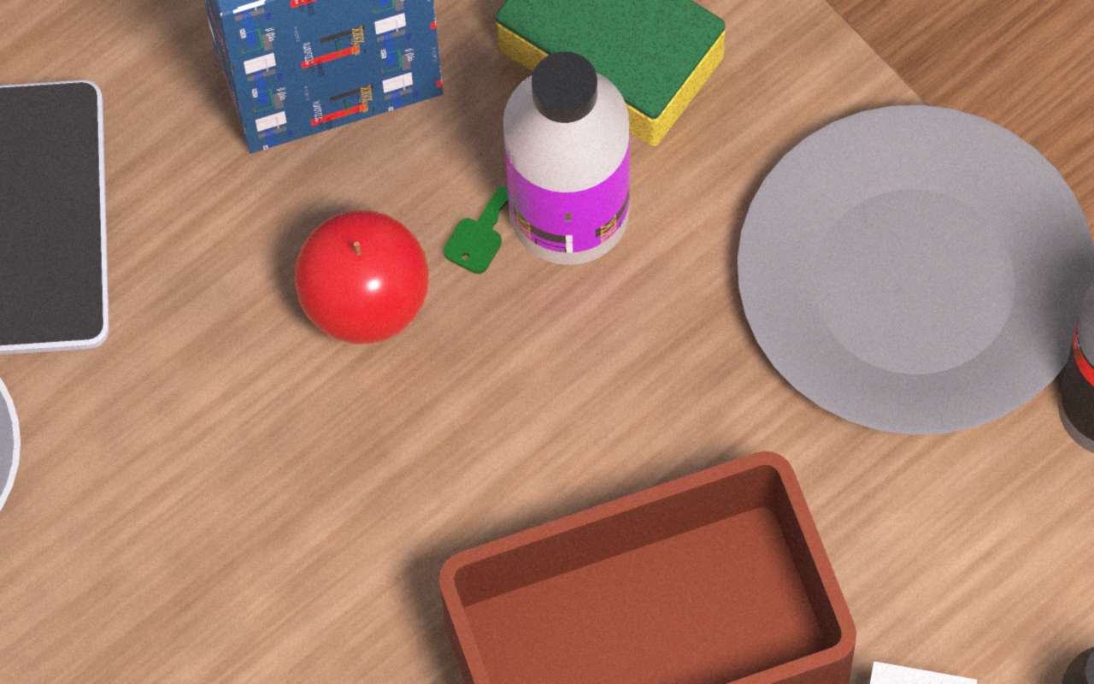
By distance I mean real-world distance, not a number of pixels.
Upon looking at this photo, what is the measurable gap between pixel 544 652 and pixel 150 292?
0.870 feet

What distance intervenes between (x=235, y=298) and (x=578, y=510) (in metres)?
0.199

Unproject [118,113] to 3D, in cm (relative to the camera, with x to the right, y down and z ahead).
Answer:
(-21.1, -11.3, 206.2)

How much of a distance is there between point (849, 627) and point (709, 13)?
327 mm

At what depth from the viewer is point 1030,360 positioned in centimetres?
198.7

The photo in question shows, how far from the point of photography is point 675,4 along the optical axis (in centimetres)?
203.6

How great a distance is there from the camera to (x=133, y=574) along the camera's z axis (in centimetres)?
197.2

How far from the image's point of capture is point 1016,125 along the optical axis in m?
2.800

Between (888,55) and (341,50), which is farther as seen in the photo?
(888,55)

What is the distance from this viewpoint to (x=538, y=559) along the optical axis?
193.4 centimetres

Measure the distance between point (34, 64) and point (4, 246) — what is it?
0.102 metres

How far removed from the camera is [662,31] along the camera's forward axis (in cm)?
203.0

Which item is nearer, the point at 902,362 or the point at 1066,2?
the point at 902,362

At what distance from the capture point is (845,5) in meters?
2.836

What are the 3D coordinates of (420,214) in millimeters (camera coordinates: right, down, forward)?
(-61, -62, 2038)

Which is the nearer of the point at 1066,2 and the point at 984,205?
the point at 984,205

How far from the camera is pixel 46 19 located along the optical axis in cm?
208.2
